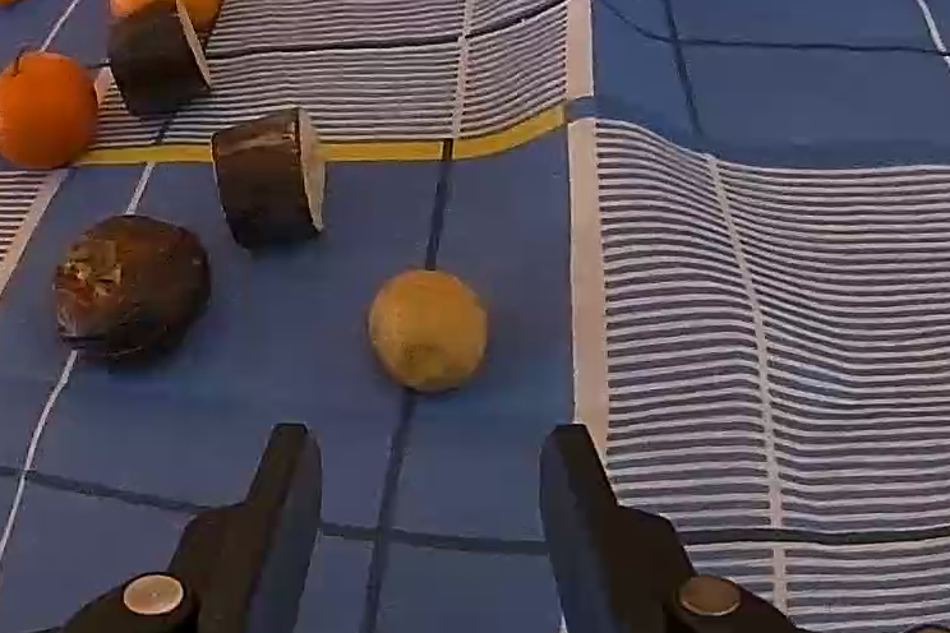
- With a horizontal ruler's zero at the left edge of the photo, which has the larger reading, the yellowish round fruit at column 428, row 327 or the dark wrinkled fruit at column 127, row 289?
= the yellowish round fruit
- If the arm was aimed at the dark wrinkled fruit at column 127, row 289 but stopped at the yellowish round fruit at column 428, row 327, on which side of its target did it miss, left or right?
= right
